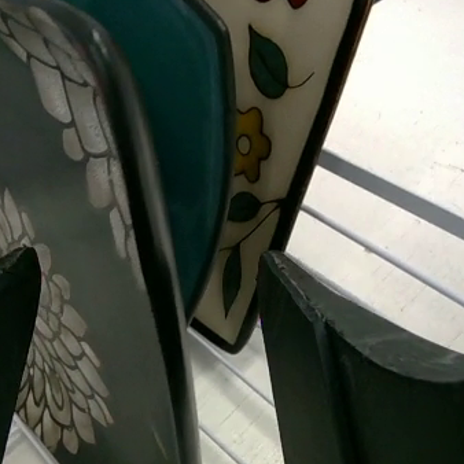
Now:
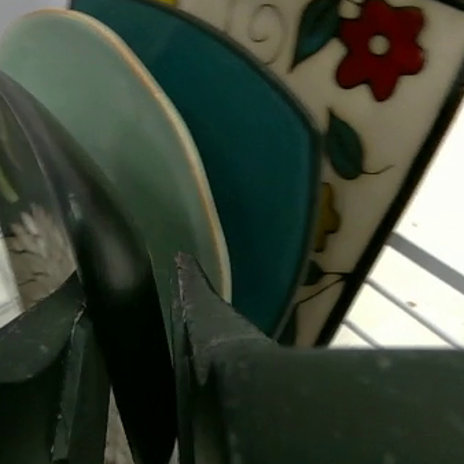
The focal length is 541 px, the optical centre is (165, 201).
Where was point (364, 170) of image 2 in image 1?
[288, 85]
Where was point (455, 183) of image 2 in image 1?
[414, 134]
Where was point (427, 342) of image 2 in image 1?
[390, 289]
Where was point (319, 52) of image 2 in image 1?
out of view
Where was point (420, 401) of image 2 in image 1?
on the gripper
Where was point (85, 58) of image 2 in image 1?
out of view
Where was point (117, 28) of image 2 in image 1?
out of view
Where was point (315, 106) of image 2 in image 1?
[235, 26]
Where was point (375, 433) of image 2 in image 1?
on the gripper
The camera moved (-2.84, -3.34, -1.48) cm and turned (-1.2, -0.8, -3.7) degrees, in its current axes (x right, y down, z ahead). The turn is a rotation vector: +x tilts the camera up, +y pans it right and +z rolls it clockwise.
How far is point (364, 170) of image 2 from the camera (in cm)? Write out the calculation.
Same point in image 1: (288, 85)
Lens distortion: small
Corrected for the turn = (288, 85) rotated by (1.2, 0.8, 3.7) degrees = (304, 81)
Shift in y = 81 − 170 = -89 px
Pixels from centre = 81 − 201 = -120 px
Depth = (focal length × move down − pixels from centre × move ahead) / shift = (541 × (-3.34) − (-120) × (-1.48)) / (-89) = (-1806.94 − 177.6) / (-89) = -1984.54 / (-89) = 22.3 cm
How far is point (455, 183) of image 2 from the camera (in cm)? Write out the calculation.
Same point in image 1: (414, 134)
Lens distortion: small
Corrected for the turn = (414, 134) rotated by (1.2, 0.8, 3.7) degrees = (428, 139)
Shift in y = 139 − 183 = -44 px
Pixels from centre = 139 − 201 = -62 px
Depth = (focal length × move down − pixels from centre × move ahead) / shift = (541 × (-3.34) − (-62) × (-1.48)) / (-44) = (-1806.94 − 91.76) / (-44) = -1898.7 / (-44) = 43.2 cm
